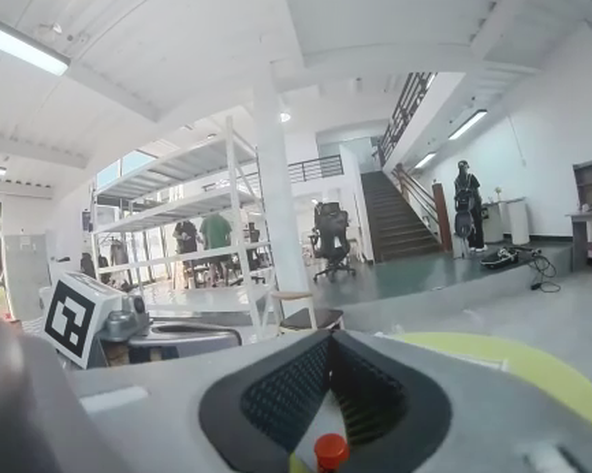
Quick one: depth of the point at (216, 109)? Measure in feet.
7.1 ft
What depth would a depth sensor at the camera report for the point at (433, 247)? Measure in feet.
11.0 ft
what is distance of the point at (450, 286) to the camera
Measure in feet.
5.3 ft
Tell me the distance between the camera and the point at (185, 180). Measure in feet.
7.6 ft
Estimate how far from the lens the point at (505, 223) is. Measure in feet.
8.2 ft
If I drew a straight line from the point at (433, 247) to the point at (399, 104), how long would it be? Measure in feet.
12.3 ft
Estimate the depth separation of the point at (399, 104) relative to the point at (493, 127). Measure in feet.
6.1 ft
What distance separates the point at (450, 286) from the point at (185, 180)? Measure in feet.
10.1 ft
